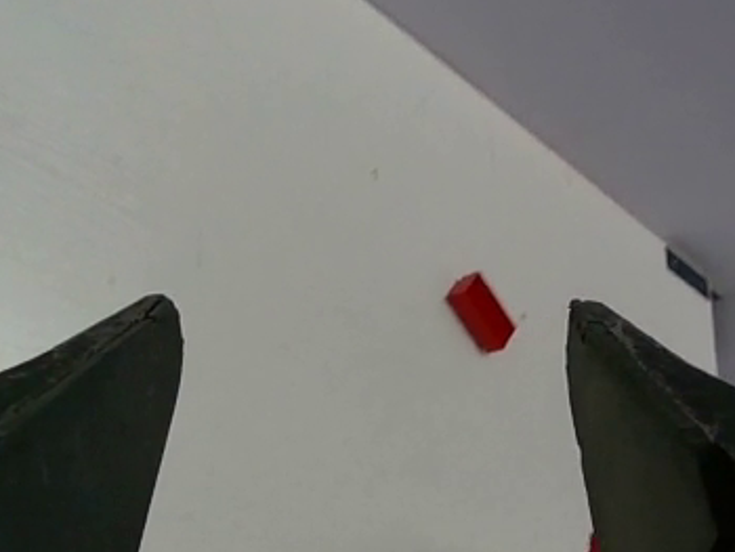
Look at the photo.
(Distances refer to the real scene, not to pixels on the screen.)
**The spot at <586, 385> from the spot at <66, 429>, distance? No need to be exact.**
8 cm.

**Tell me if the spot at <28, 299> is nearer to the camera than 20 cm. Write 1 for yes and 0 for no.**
0

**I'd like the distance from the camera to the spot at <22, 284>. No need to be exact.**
46 cm.

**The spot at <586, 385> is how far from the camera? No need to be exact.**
13 cm.

